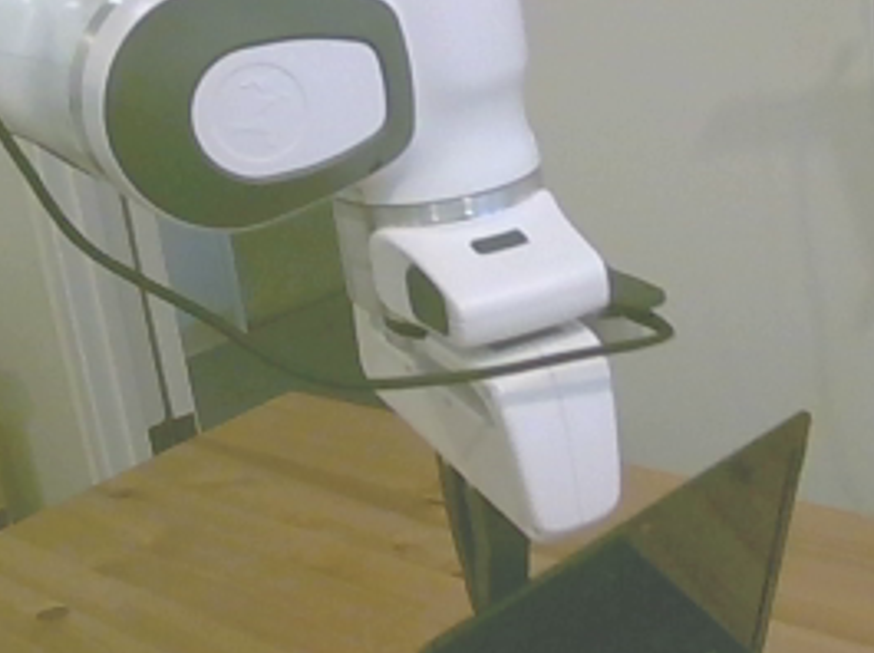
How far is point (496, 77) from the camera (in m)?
0.489
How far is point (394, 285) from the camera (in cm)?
49.7
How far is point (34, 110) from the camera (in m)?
0.517
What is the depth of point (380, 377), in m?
0.615
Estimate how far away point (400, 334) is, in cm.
52.9
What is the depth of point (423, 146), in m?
0.484
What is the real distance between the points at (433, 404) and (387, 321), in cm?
4.2
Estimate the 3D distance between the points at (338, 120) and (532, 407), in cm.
12.2
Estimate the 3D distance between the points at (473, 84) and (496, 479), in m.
0.151
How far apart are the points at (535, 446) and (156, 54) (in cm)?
18.7
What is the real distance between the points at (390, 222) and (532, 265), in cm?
5.9
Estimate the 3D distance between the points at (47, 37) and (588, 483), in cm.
26.9
